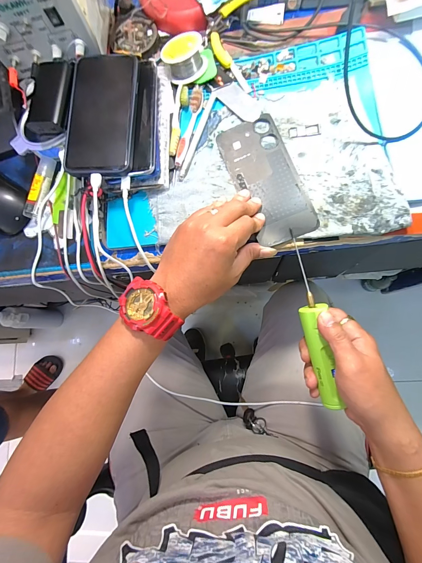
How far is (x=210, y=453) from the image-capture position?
0.39 meters

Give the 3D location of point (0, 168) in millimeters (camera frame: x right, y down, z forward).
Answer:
(-314, -168, 399)

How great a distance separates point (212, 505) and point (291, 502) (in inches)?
3.47

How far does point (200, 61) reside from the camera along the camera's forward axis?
0.36m

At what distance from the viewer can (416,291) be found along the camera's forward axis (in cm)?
103.0

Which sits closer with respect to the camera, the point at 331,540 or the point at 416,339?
the point at 331,540

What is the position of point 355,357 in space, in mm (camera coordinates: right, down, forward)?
(147, 77, 273)

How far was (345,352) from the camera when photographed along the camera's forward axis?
277 millimetres

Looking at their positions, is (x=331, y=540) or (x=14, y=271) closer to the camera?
(x=331, y=540)

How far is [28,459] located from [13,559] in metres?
0.07

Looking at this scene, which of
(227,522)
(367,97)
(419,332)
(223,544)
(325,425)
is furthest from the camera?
(419,332)

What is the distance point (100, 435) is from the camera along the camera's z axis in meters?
0.26

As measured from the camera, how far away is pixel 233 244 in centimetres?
26.8

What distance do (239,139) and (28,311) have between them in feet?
3.43

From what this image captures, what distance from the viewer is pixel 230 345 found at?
108.8 cm

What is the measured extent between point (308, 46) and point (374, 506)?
1.969 feet

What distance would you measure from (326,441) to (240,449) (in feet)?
0.51

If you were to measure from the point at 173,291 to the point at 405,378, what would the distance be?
47.19 inches

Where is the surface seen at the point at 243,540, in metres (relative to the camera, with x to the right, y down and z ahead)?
(0.031, 0.246, 0.255)

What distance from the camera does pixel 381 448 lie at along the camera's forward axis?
27.8 centimetres

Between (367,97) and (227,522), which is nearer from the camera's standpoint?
(227,522)

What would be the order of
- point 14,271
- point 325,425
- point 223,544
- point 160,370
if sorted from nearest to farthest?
point 223,544
point 14,271
point 325,425
point 160,370

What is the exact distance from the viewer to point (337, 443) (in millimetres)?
444
